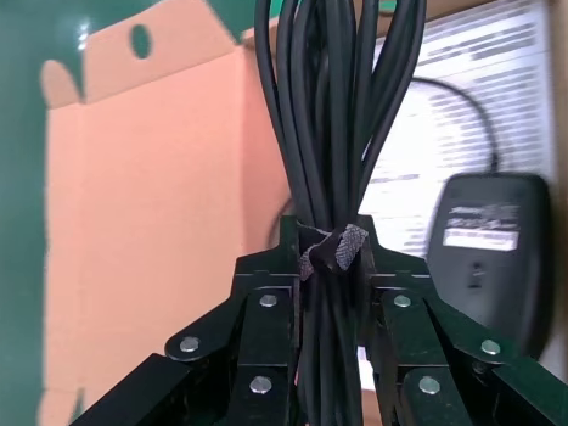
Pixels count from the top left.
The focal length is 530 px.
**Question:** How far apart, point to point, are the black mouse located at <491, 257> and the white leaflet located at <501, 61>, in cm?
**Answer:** 9.4

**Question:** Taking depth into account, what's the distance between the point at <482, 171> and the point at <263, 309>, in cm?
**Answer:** 17.3

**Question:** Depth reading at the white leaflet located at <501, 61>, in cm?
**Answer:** 24.7

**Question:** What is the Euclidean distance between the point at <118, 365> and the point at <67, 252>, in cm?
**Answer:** 10.5

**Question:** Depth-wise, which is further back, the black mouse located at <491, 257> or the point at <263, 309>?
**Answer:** black mouse located at <491, 257>

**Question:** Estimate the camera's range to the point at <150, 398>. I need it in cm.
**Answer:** 9.2

